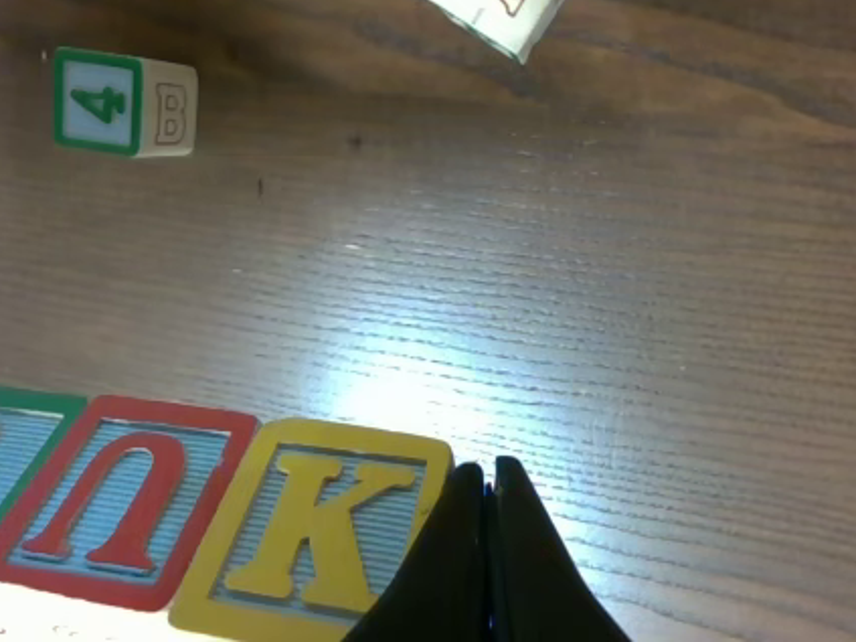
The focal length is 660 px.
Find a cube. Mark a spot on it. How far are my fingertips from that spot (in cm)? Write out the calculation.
Where the fingertips would meet: at (468, 516), depth: about 9.5 cm
Cube: at (122, 96), depth: about 19.4 cm
Ahead = object depth - fingertip depth = 19.4 - 9.5 = 9.9 cm
Right of the fingertips: about -10.3 cm
Down from the fingertips: about -8.8 cm
Distance = sqrt(ahead^2 + right^2 + down^2) = sqrt(9.9^2 + (-10.3)^2 + (-8.8)^2) = 16.8 cm
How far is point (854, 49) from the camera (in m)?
0.19
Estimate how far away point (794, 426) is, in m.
0.21
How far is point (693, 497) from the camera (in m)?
0.22
